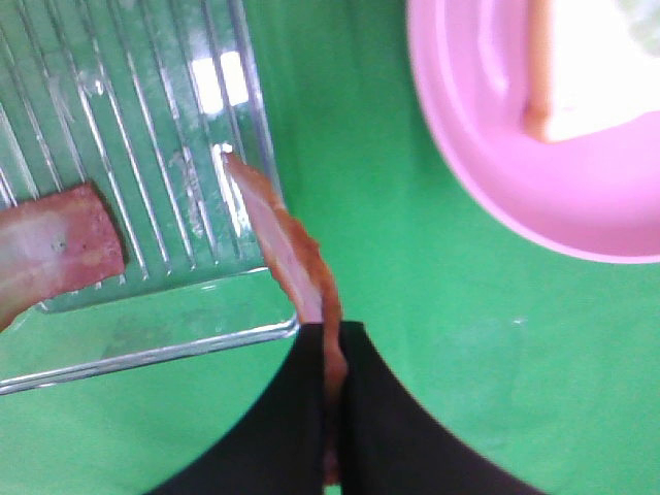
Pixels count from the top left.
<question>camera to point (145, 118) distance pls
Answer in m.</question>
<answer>0.207</answer>
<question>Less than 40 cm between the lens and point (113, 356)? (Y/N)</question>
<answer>Y</answer>
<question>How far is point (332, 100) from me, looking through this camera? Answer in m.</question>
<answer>0.209</answer>
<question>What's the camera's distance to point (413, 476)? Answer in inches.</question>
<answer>2.4</answer>
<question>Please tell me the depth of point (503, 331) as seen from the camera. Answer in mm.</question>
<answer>260</answer>
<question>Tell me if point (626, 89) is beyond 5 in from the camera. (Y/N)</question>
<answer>Y</answer>
